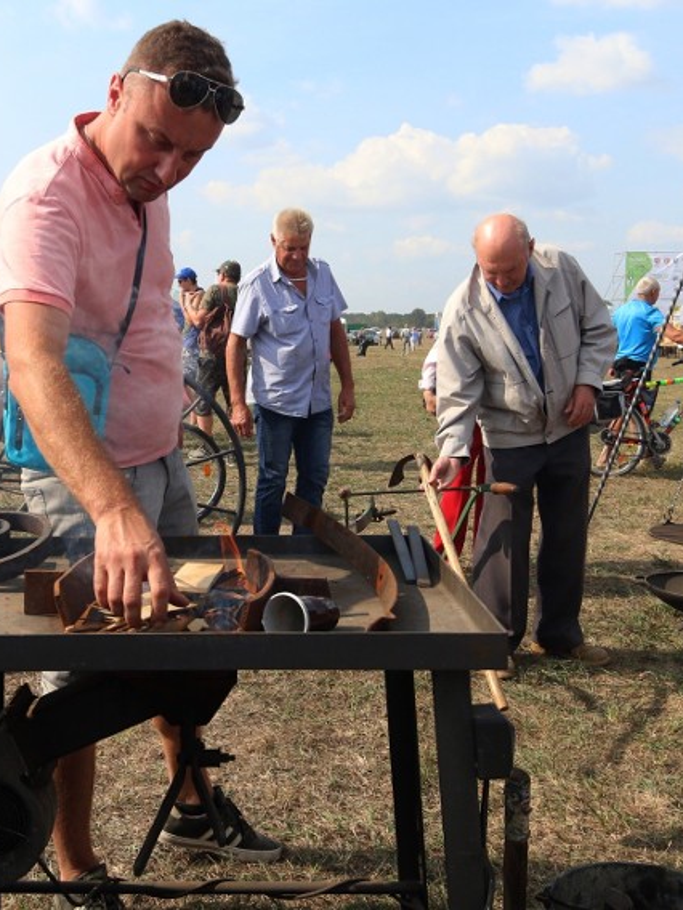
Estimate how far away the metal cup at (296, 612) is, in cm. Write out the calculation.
Edges: (262, 613), (340, 613)
Real size ~ 14.0 cm
Size in pixels = 340 - 262 = 78 px
Focal length ~ 990 px
Depth = focal length * real size / size in pixels = 990 * 14.0 / 78 = 177.7 cm
